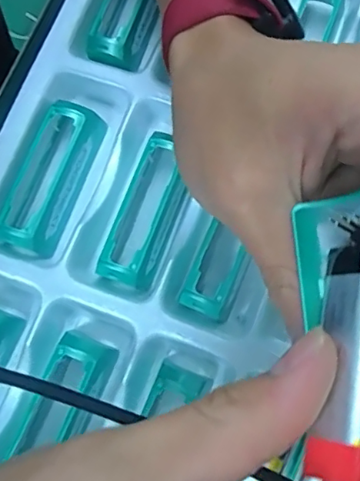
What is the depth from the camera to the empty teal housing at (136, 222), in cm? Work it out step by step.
Edges: (169, 137), (111, 282)
Physical size across the line of sight ≈ 8.2 cm
Size in the image = sqrt((169 - 111)^2 + (282 - 137)^2) = 156 px
Focal length ≈ 540 px
Depth = focal length * physical size / size in the image = 540 * 8.2 / 156 = 28.4 cm
